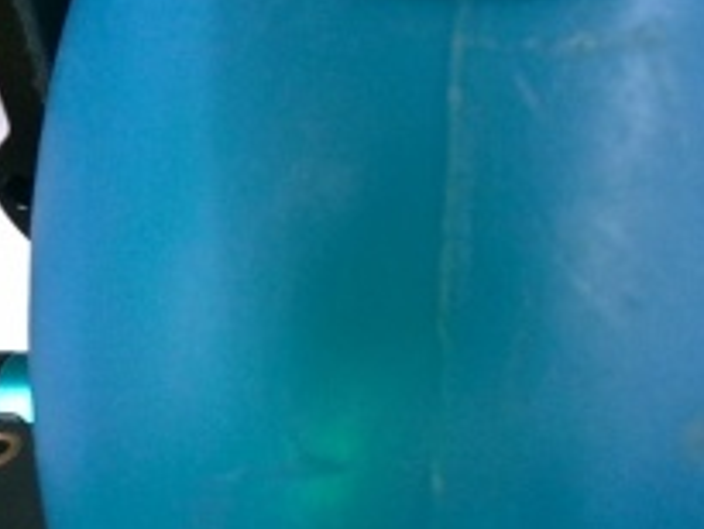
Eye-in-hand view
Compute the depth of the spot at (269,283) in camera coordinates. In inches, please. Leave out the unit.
2
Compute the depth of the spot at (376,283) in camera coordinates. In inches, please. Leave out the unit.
2
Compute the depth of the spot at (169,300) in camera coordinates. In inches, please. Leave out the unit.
2
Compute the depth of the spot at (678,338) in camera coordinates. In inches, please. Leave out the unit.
2
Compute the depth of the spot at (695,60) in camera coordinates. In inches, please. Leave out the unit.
2
